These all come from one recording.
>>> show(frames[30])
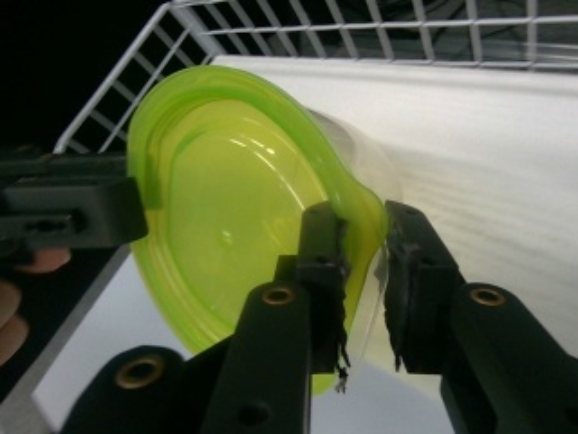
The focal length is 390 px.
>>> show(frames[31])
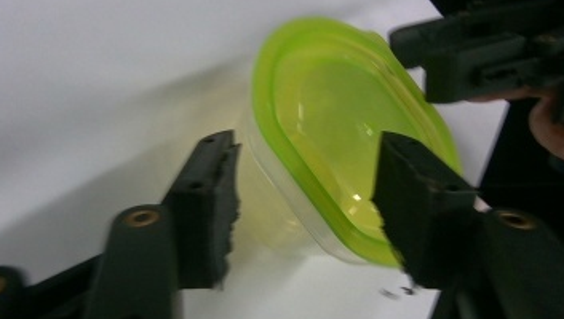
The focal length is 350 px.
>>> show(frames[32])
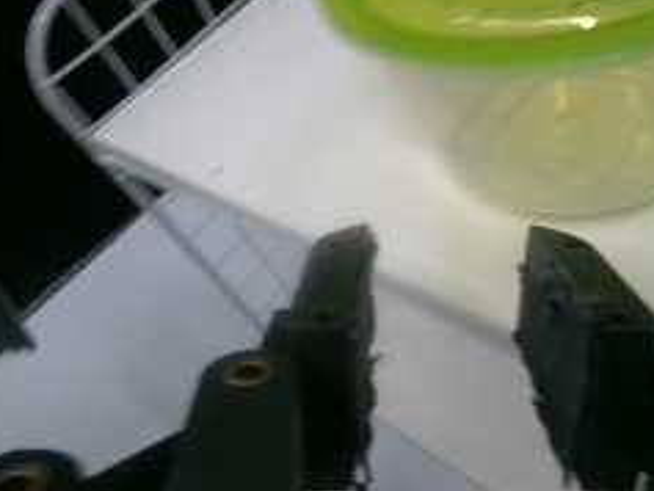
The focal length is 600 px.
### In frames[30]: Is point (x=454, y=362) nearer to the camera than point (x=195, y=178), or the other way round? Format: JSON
{"answer": "point (x=454, y=362)"}

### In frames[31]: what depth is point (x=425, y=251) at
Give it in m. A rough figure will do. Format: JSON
{"answer_m": 0.08}

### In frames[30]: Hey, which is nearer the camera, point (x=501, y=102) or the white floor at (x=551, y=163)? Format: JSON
{"answer": "white floor at (x=551, y=163)"}

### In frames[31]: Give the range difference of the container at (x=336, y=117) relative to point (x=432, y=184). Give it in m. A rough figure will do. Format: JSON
{"answer_m": 0.04}

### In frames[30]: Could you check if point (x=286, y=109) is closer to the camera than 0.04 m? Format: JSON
{"answer": false}

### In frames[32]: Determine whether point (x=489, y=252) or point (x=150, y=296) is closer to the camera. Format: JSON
{"answer": "point (x=489, y=252)"}

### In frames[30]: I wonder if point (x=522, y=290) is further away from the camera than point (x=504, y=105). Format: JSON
{"answer": false}

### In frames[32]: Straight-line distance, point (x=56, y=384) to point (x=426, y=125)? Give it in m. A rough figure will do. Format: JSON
{"answer_m": 0.39}

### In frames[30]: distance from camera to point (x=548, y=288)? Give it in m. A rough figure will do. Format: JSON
{"answer_m": 0.13}

